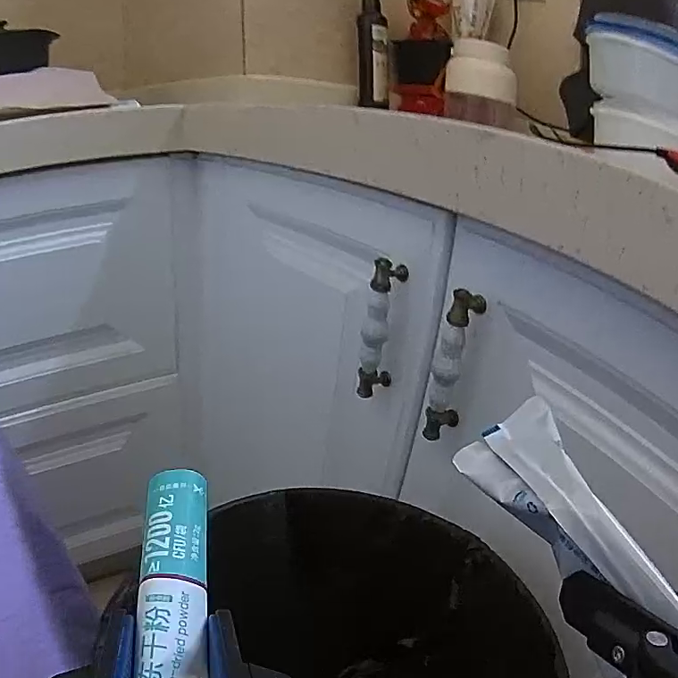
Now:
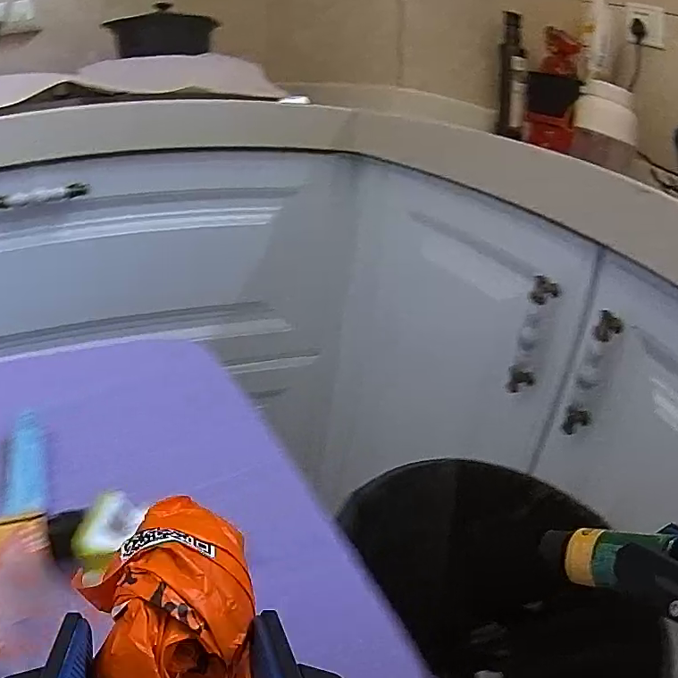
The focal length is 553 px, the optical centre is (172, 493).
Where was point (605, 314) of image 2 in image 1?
[459, 294]
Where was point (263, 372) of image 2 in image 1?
[116, 398]
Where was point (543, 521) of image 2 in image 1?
[410, 546]
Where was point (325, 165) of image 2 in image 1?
[157, 170]
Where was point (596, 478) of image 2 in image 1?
[474, 485]
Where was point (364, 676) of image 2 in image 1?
out of view
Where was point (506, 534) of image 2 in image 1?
[363, 566]
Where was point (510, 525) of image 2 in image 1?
[366, 556]
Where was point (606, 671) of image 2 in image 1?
out of view
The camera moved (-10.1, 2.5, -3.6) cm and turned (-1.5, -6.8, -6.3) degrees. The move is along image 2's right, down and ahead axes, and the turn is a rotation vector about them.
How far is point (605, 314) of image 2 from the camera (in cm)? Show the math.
In image 1: (459, 294)
Lens distortion: too large to triangulate
Depth ≈ 31.3 cm
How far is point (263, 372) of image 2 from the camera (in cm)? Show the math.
In image 1: (116, 398)
Lens distortion: small
With the camera's turn undone = (116, 398) rotated by (1.5, 6.8, 6.3) degrees = (193, 381)
Parallax in x = 193 − 263 = -70 px
Pixels from centre = 193 − 172 = 21 px
Depth = (focal length × move right − pixels from centre × move ahead) / parallax = (553 × (-10.1) − 21 × (-3.6)) / (-70) = (-5585.3 − (-75.6)) / (-70) = -5509.7 / (-70) = 78.7 cm
